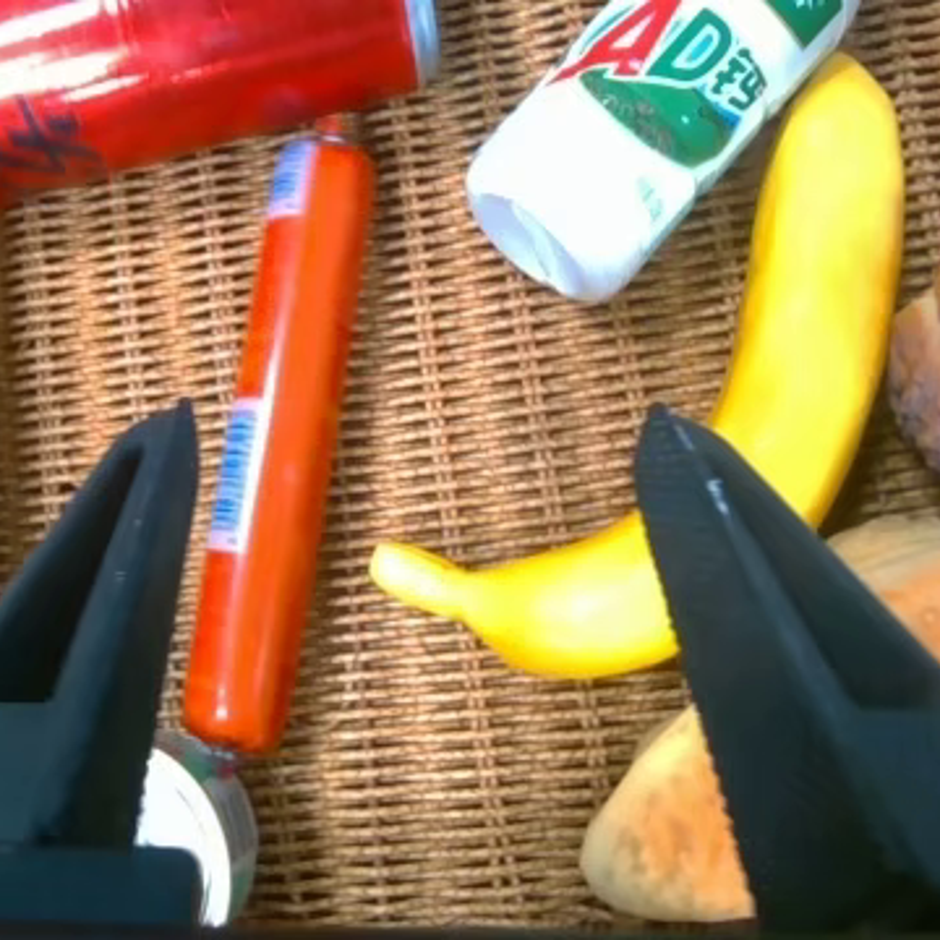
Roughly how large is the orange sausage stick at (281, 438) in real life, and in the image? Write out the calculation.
True span ≈ 17.2 cm
Opposite edges: (227, 749), (336, 126)
Apparent span = √((336 - 227)² + (749 - 126)²) = 632 px
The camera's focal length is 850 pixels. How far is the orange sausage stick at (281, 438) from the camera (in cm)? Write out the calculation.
Distance from the camera = focal length · true span / apparent span = 850 · 17.2 / 632 = 23.1 cm
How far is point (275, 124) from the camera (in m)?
0.235
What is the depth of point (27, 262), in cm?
26.5
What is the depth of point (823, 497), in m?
0.193
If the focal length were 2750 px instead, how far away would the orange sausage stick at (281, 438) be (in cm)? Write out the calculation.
Distance from the camera = focal length · true span / apparent span = 2750 · 17.2 / 632 = 74.8 cm
